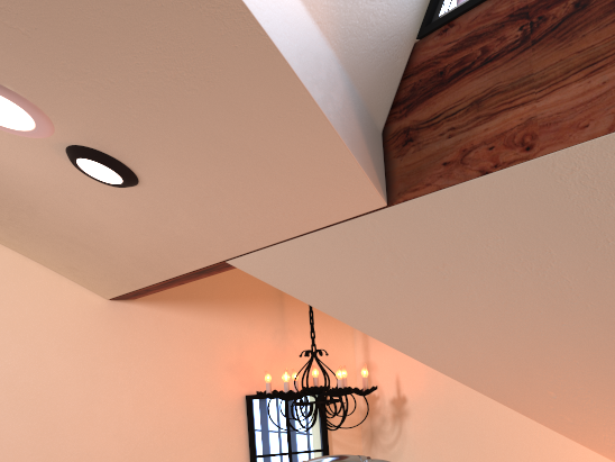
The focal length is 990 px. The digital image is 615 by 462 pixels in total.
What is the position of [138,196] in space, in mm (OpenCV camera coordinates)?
(-540, -110, 3191)

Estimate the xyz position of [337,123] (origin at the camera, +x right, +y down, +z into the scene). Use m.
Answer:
(0.07, -0.24, 2.26)

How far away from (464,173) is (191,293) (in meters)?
2.93

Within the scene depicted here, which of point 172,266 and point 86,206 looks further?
point 172,266

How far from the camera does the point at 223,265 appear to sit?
358 cm

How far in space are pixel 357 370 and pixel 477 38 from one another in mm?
3320

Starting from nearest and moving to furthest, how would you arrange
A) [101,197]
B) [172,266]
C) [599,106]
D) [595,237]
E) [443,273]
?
[599,106], [595,237], [443,273], [101,197], [172,266]

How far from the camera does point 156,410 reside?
479cm

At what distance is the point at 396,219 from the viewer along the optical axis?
2.50 metres

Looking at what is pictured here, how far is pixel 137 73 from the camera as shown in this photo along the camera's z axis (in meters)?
2.38

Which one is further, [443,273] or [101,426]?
[101,426]

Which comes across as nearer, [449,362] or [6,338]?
[449,362]

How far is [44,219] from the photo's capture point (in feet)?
12.8

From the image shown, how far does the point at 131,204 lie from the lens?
3.29 metres

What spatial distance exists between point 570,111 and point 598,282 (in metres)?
0.39

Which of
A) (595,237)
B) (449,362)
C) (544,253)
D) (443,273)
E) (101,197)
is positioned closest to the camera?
(595,237)

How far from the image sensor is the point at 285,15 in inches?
82.5

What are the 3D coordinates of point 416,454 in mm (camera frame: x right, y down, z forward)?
(537, 1089, 4798)

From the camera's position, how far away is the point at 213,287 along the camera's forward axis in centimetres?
503

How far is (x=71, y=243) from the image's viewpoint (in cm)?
407

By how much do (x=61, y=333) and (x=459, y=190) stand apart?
2.88 meters

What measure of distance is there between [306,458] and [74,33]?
3.29 meters

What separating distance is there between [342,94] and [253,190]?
536mm
